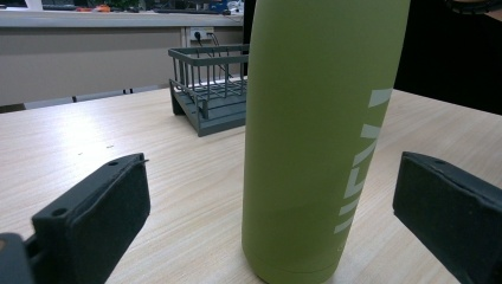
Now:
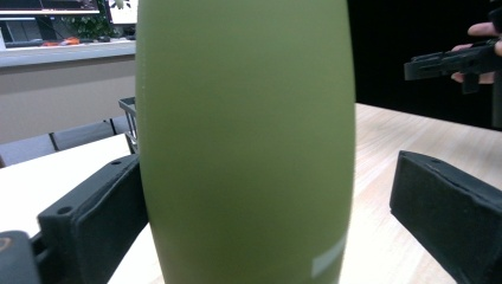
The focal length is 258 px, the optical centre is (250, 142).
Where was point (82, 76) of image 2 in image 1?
[110, 43]
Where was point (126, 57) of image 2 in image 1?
[152, 29]
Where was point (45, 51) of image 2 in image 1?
[78, 16]
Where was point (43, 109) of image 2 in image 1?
[71, 72]
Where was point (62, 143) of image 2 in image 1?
hidden
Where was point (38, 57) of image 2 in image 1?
[71, 21]
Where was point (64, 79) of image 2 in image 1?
[93, 45]
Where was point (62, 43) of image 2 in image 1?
[93, 9]
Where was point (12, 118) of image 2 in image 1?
[43, 78]
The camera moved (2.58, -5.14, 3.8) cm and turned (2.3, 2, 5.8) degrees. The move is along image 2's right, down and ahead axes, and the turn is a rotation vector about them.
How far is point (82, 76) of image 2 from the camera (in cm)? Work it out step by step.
Match in image 1: (110, 43)
Lens distortion: small
Without the rotation = (110, 43) rotated by (-2.3, -2, -5.8) degrees = (91, 68)
Shift in x = 91 - 82 = 9 px, too small to triangulate
Estimated depth ≈ 136.4 cm
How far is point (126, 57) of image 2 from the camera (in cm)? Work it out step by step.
Match in image 1: (152, 29)
Lens distortion: small
Without the rotation = (152, 29) rotated by (-2.3, -2, -5.8) degrees = (133, 50)
Shift in x = 133 - 126 = 7 px, too small to triangulate
Estimated depth ≈ 147.4 cm
